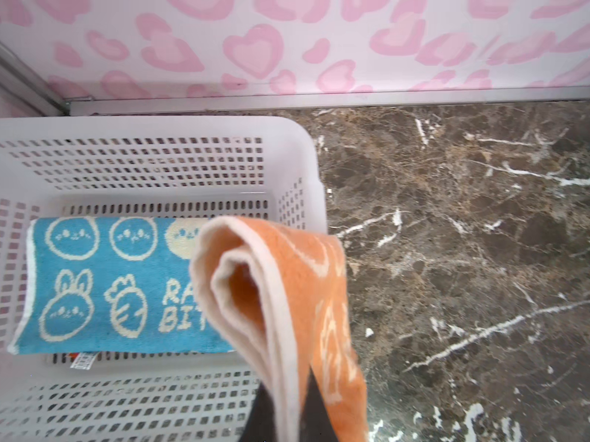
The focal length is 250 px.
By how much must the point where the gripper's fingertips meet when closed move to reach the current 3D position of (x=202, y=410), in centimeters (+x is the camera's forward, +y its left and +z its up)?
(12.3, 7.8, -10.7)

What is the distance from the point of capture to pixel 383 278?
32.2 cm

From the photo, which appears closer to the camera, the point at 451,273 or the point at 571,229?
the point at 451,273

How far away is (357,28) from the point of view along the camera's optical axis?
28.9cm

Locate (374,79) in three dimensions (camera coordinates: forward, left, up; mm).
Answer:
(368, -116, 195)

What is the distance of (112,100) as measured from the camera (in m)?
0.349

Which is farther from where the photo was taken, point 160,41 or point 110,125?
point 160,41

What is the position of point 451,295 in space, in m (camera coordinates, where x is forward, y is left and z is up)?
(0.326, -0.200, -0.090)

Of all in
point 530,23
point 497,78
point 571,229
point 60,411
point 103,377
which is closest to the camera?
point 60,411

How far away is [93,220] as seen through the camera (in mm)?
254

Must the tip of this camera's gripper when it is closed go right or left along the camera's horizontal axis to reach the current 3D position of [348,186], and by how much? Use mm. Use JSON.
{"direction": "right", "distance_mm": 76}

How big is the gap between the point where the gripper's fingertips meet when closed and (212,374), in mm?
216

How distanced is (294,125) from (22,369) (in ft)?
1.207

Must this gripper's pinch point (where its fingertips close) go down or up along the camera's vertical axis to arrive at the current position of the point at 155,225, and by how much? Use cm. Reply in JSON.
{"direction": "up", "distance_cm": 4.6}

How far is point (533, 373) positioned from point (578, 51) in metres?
0.409

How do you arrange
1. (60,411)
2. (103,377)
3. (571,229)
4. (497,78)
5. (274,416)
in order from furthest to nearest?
(497,78)
(571,229)
(103,377)
(60,411)
(274,416)

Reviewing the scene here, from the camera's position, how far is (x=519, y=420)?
305 mm

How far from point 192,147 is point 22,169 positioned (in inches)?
7.16

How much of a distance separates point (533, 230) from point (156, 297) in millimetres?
486

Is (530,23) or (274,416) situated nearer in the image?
(274,416)

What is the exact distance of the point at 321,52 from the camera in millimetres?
314

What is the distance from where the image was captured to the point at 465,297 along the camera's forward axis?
327 mm

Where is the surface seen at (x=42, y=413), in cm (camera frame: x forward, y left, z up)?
(21.1, 22.5, -16.1)

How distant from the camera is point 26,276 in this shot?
0.262m

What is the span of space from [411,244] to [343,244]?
9.1cm

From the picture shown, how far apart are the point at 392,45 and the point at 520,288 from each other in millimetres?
337

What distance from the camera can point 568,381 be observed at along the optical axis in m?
0.319
